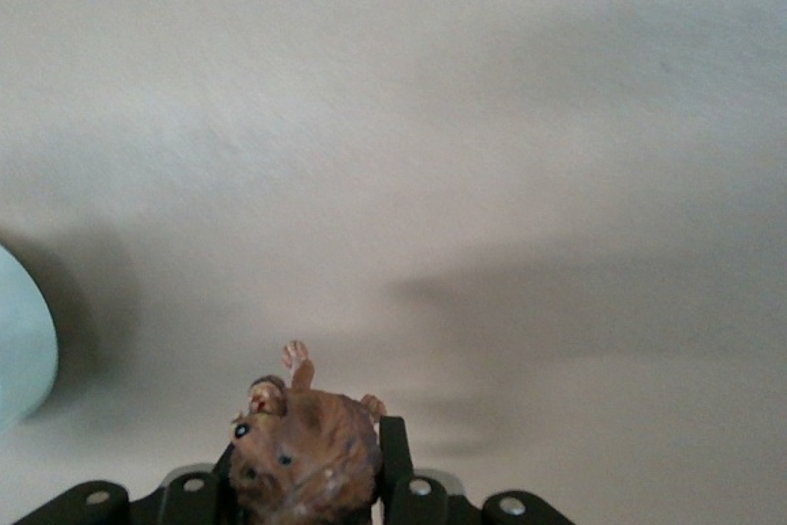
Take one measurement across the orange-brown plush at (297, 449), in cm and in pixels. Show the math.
Real size ~ 3.5 cm
Edge pixels: (233, 446), (380, 454)
Size in pixels = sqrt((380 - 233)**2 + (454 - 446)**2) = 147 px
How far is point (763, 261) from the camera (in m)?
0.195
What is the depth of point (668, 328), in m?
0.209
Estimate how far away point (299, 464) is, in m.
0.112
